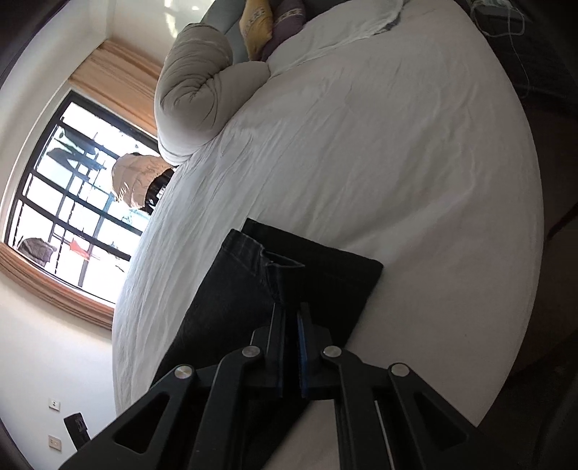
How much farther the point at column 165, row 117 is than the point at column 303, row 223 from the camera: 419 mm.
Of the point at column 145, row 153 and the point at column 194, row 72, the more distant from the viewpoint is the point at column 145, row 153.
The point at column 329, row 151 and the point at column 145, row 153 sit about 2419 mm from each other.
